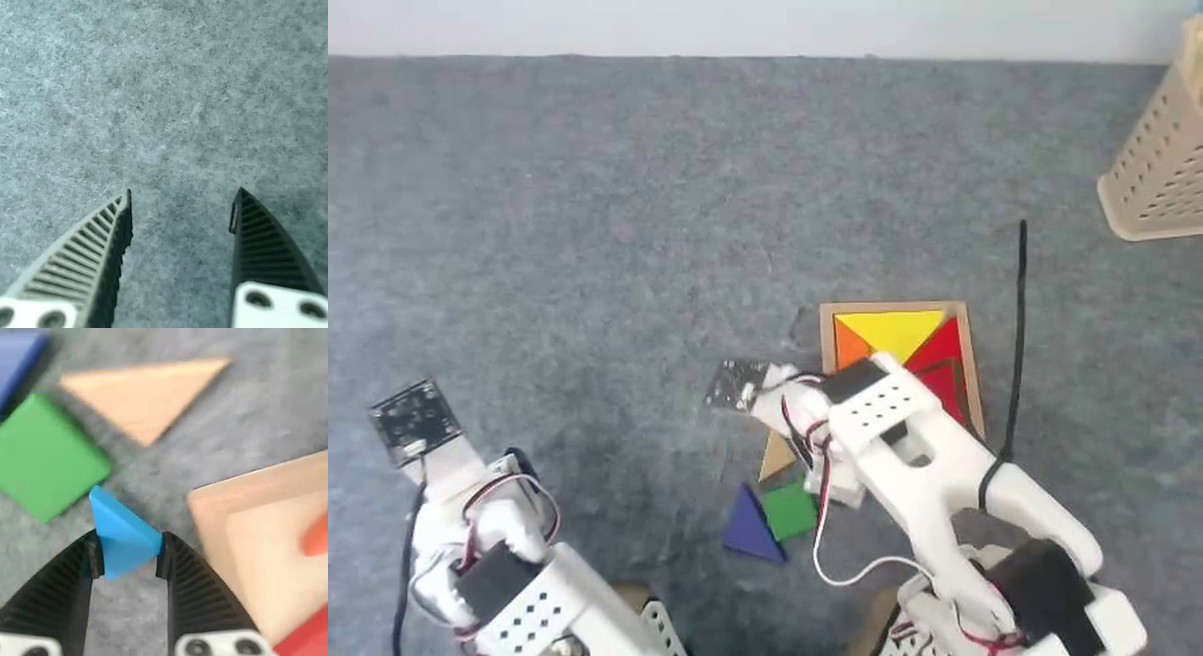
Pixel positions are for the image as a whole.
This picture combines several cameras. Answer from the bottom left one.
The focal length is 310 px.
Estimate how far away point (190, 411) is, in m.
0.105
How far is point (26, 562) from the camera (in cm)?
14.2
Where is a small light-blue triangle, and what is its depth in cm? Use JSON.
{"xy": [120, 525], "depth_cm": 11.1}
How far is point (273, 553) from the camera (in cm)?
13.2
